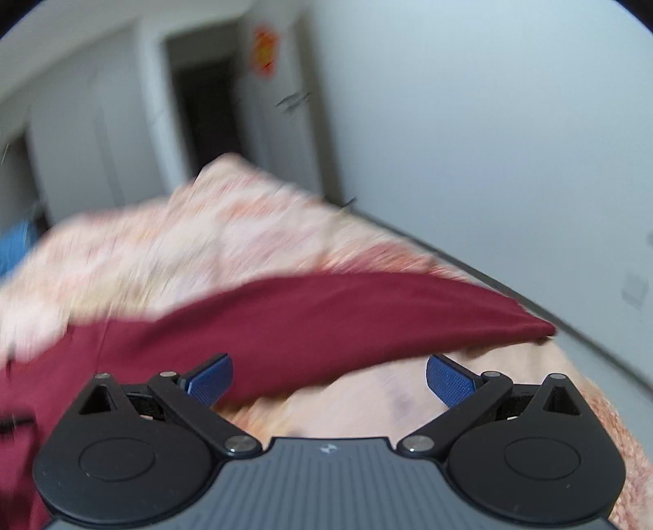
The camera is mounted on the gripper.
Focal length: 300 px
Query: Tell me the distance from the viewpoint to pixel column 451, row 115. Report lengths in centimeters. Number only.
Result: 112.4
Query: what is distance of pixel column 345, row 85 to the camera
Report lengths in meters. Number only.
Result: 1.723
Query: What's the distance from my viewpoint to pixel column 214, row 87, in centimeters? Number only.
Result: 337.9
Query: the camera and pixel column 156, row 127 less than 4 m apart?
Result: Yep.
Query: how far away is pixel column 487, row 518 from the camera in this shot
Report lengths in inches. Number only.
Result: 1.4
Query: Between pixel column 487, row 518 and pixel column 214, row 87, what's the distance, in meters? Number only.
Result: 4.641
